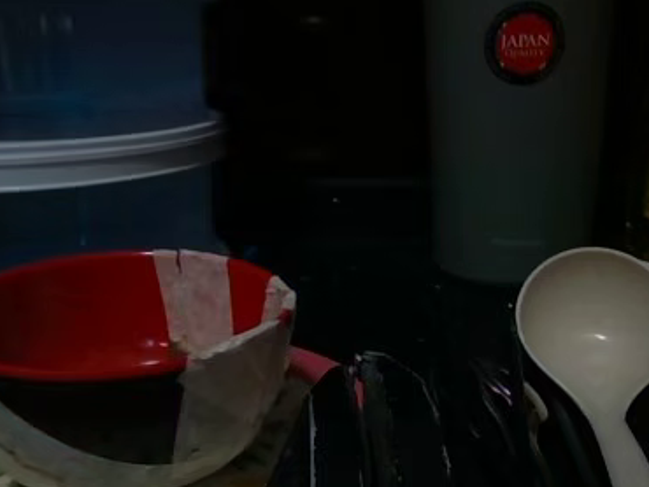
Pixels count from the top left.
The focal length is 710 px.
extra depth of the spot at pixel <518, 58> over the spot at pixel <276, 470>	353 mm
estimated depth of the white ladle at <606, 358>	323 mm
the spot at pixel <579, 151> distance to camera	461 mm
farther from lens, the spot at pixel <470, 170> or the spot at pixel <642, 247>	the spot at pixel <642, 247>
